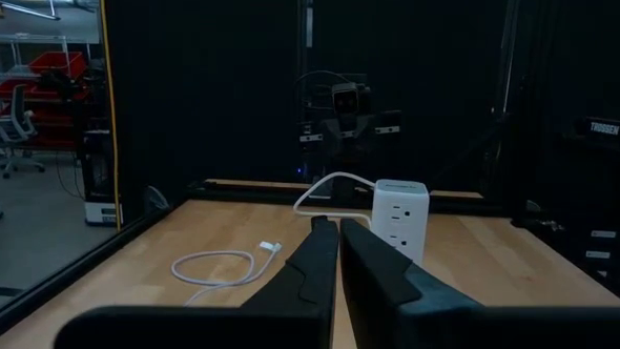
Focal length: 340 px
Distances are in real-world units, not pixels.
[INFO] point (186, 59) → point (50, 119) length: 12.7 feet.
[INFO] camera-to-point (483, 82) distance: 3.6 feet.
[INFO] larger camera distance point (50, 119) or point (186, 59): Point (50, 119).
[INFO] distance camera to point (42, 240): 8.3 feet.
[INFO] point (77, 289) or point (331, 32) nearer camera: Point (77, 289).
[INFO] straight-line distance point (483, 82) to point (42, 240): 10.1 feet.
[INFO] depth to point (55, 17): 13.2 feet.
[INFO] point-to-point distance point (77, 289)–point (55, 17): 16.4 feet.
